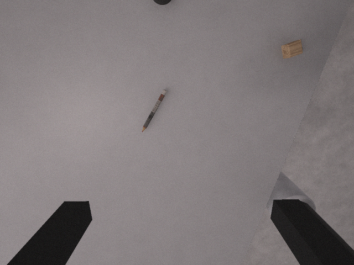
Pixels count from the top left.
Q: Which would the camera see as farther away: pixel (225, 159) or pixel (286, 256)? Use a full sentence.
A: Out of pixel (225, 159) and pixel (286, 256), the one further from the camera is pixel (286, 256).
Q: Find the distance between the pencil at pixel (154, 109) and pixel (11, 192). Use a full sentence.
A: Measured in 3D, the distance from the pencil at pixel (154, 109) to pixel (11, 192) is 37.3 cm.
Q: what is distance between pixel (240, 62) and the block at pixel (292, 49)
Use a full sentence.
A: Going straight from pixel (240, 62) to the block at pixel (292, 49) covers 8.1 cm.
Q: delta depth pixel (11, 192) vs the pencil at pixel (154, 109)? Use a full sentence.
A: Pixel (11, 192) sits deeper in the scene than the pencil at pixel (154, 109), by 6.4 cm.
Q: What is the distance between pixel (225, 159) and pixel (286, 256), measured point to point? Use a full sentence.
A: In the real scene, pixel (225, 159) and pixel (286, 256) are separated by 157.0 cm, point to point.
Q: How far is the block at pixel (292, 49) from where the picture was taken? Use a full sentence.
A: The block at pixel (292, 49) sits 29.8 cm from the camera.
